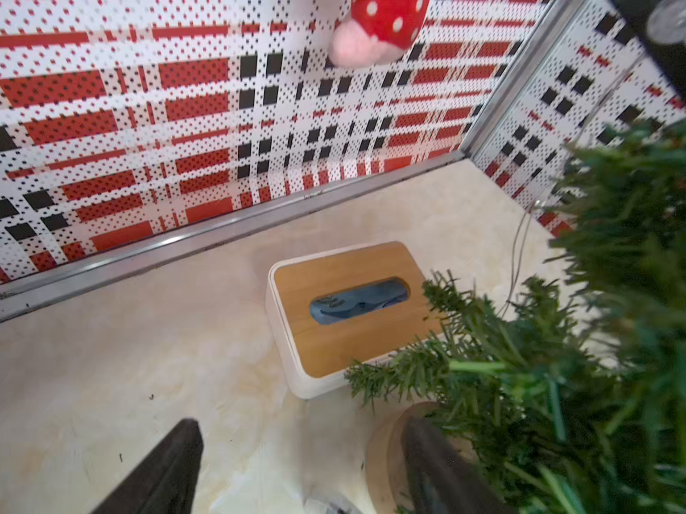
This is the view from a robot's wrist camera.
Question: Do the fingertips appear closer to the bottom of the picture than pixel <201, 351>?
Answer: Yes.

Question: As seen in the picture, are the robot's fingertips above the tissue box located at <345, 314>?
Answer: No.

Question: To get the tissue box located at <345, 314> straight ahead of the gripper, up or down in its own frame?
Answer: You'd move down.

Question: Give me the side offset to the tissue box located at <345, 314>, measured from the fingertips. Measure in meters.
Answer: Just about 0.045 m to the right.

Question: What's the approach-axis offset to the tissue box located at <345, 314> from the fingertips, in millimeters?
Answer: 186 mm ahead.

